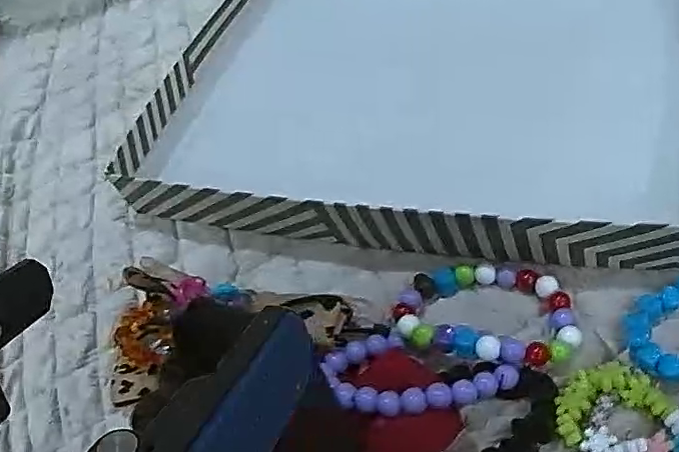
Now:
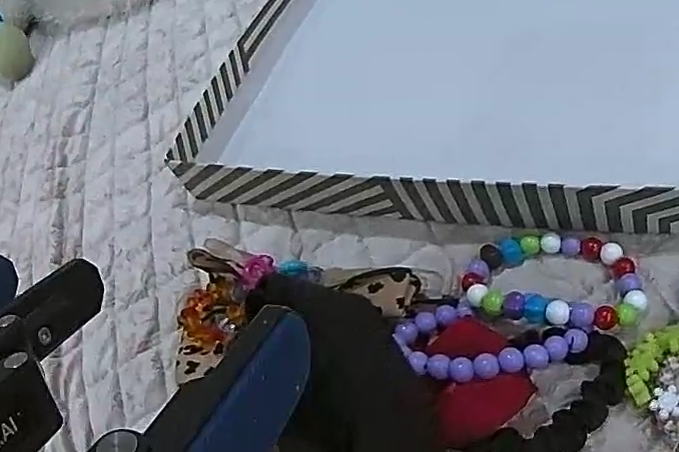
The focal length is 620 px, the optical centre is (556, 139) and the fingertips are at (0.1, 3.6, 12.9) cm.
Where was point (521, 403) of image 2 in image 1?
[449, 439]
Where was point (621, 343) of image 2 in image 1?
[553, 380]
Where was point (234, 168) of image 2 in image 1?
[172, 185]
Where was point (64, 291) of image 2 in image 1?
[15, 288]
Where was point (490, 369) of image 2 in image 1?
[417, 404]
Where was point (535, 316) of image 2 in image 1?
[465, 350]
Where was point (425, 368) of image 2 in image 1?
[352, 400]
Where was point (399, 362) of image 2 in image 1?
[327, 393]
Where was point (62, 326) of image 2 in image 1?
[13, 323]
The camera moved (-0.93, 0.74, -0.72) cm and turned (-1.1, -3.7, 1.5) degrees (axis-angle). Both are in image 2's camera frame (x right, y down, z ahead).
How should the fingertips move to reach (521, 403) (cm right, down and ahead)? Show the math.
Match in image 1: (449, 439)
Lens distortion: too large to triangulate
Depth ≈ 20.5 cm
Right of the camera ≈ -1.2 cm
Down from the camera ≈ 9.3 cm
From the fingertips = (right, down, depth) - fingertips = (-1.2, 9.3, 20.5) - (0.1, 3.6, 12.9) = (-1.3, 5.7, 7.6) cm
Is that point where the fingertips would close? no
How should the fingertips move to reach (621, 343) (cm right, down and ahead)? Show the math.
Match in image 1: (553, 380)
Lens distortion: too large to triangulate
Depth ≈ 22.4 cm
Right of the camera ≈ 2.4 cm
Down from the camera ≈ 7.7 cm
From the fingertips = (right, down, depth) - fingertips = (2.4, 7.7, 22.4) - (0.1, 3.6, 12.9) = (2.3, 4.1, 9.5) cm
Is that point where the fingertips would close? no
